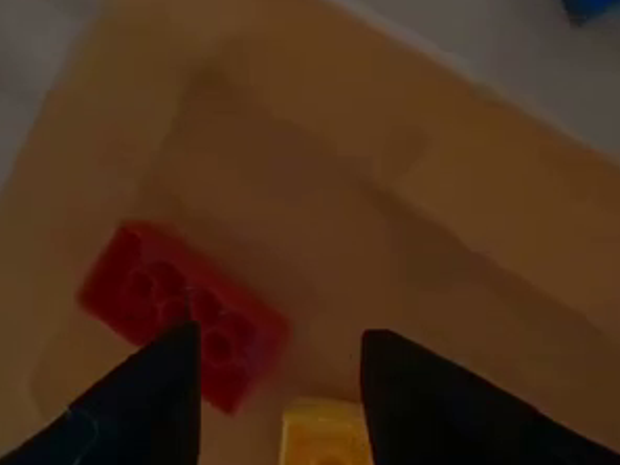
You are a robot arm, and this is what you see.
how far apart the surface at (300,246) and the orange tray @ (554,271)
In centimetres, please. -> 7.9
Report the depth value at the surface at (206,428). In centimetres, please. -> 24.2
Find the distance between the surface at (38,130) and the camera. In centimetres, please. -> 24.3
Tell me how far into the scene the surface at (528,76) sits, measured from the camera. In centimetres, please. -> 21.8
